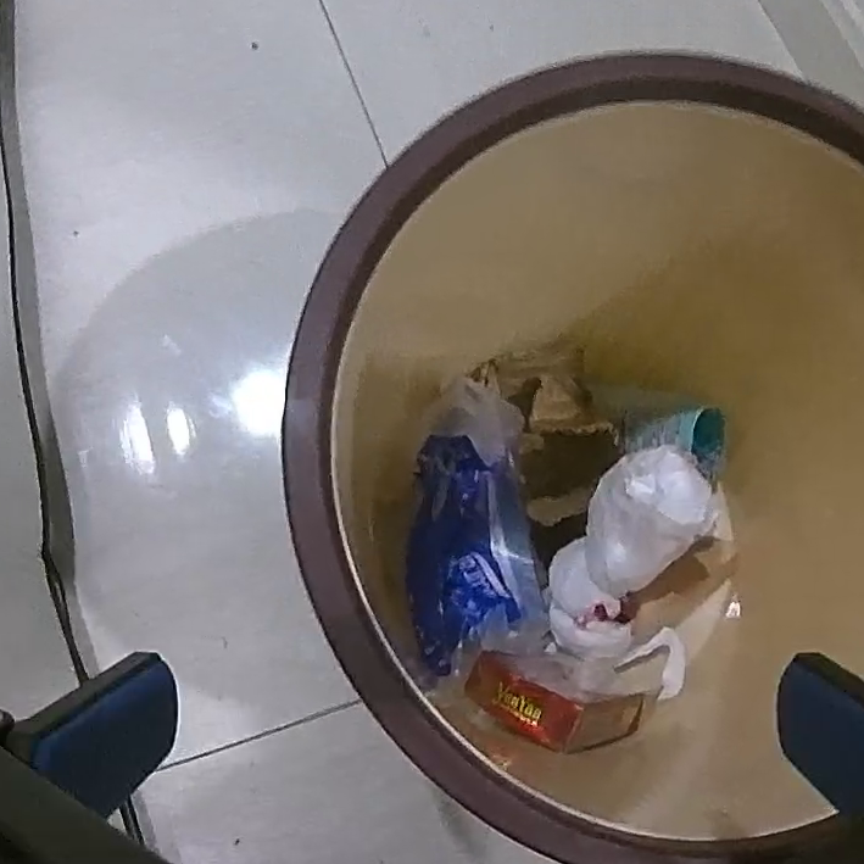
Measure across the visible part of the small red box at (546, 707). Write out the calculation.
True size ≈ 8.0 cm
Opposite edges: (464, 684), (633, 732)
Apparent size = √((633 − 464)² + (732 − 684)²) = 176 px
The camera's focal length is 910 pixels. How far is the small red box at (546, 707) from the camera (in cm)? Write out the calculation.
Distance = focal length × true size ÷ apparent size = 910 × 8.0 ÷ 176 = 41.4 cm
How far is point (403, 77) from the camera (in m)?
0.551
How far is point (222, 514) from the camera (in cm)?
48.1
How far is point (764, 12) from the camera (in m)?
0.594
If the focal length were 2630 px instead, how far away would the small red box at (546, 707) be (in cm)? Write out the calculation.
Distance = focal length × true size ÷ apparent size = 2630 × 8.0 ÷ 176 = 119.5 cm
